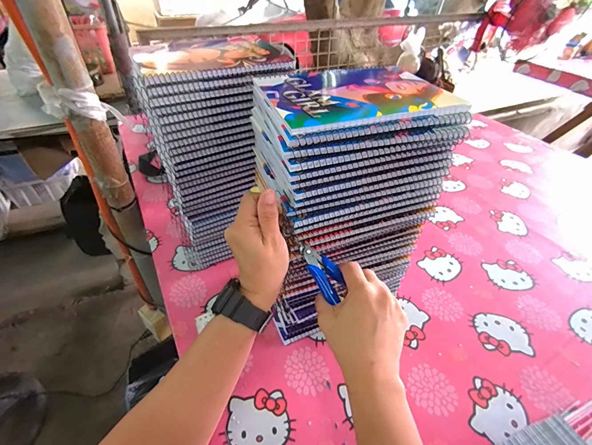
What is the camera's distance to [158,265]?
1.908 ft

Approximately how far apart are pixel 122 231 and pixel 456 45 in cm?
175.1

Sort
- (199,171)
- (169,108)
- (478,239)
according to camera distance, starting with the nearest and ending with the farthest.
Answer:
(169,108), (199,171), (478,239)

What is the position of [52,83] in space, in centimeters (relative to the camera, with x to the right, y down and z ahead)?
(-41.4, -23.6, 52.2)

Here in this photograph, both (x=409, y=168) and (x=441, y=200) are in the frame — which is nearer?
(x=409, y=168)

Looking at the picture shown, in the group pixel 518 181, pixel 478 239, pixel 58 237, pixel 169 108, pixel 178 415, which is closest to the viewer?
pixel 178 415

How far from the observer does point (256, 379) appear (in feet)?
1.433

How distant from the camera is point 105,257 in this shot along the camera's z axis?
1.628 meters

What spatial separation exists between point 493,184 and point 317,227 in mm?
696

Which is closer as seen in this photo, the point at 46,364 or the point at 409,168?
the point at 409,168

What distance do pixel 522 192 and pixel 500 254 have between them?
0.274 meters

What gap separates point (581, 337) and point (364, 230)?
1.405 ft

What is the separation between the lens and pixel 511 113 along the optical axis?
7.052ft

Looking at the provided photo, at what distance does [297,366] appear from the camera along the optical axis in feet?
1.488

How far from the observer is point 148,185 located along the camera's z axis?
777mm

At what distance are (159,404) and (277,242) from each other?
182mm

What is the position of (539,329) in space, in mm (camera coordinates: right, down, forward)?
(398, 175, 502)

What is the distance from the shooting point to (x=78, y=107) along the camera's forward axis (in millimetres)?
547

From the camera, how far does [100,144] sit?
0.597 m

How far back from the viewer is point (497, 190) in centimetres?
79.6

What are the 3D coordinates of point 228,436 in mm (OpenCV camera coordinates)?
(-85, 268, 385)

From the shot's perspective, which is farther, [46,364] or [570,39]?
[570,39]

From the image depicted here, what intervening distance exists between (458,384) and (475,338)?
87 millimetres
